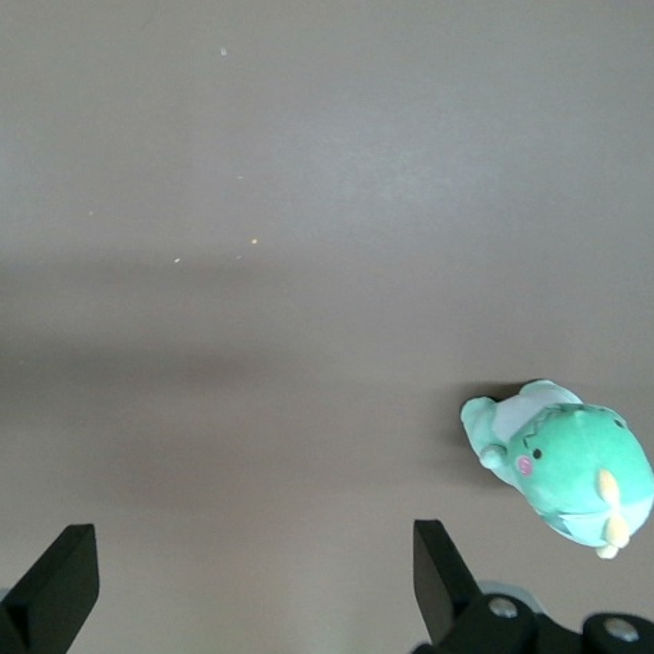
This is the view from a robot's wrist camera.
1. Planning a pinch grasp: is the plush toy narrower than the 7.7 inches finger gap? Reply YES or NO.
YES
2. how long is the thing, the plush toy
approx. 6.0 inches
